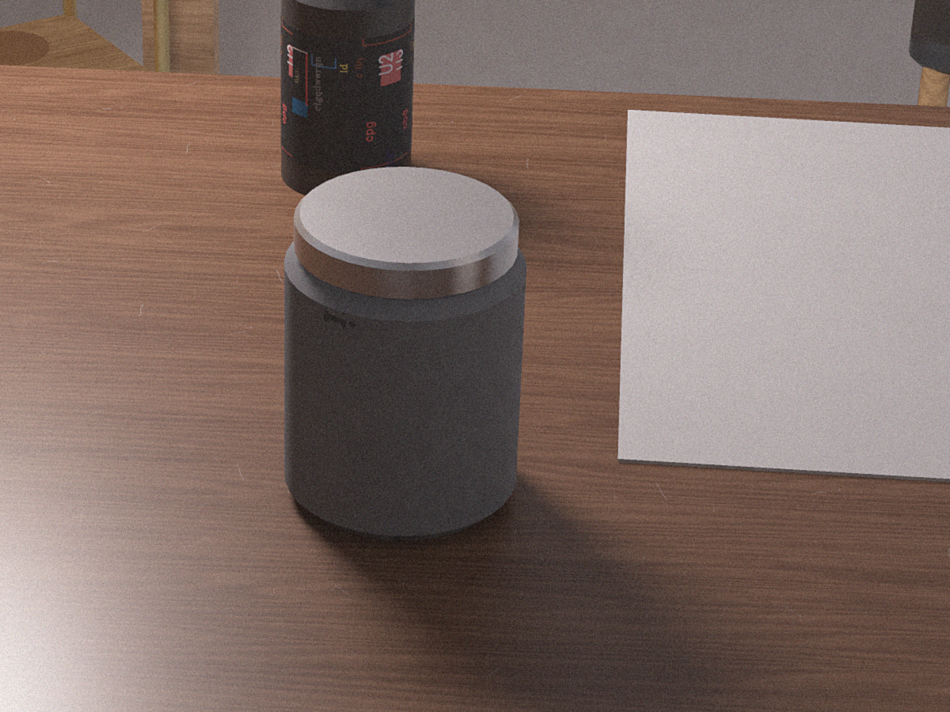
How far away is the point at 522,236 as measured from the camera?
1.215 metres

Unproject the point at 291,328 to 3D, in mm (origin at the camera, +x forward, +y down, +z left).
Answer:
(978, -10, 65)

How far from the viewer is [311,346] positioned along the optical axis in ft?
3.176

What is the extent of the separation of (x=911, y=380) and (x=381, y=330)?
26.6cm

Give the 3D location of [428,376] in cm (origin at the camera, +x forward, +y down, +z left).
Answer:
(95.9, 0.7, 1.6)

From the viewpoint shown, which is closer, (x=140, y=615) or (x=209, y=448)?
(x=140, y=615)

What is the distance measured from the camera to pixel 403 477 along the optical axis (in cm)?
97.8

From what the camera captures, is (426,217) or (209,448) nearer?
(426,217)

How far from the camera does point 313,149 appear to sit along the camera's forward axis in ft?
4.032

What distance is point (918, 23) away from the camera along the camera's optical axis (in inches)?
107.17

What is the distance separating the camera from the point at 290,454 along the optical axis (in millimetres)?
1005

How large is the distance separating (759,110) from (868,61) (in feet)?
8.239

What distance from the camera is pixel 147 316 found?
3.739ft

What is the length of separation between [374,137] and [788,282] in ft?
0.646

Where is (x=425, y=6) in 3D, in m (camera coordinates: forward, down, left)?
(3.921, -0.500, 0.071)

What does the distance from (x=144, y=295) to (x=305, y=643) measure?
26.1 cm

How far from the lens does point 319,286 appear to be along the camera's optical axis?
3.146 feet

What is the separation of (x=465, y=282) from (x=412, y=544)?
107mm

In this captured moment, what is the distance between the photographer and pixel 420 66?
373.3 centimetres

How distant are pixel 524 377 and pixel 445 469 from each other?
0.436ft
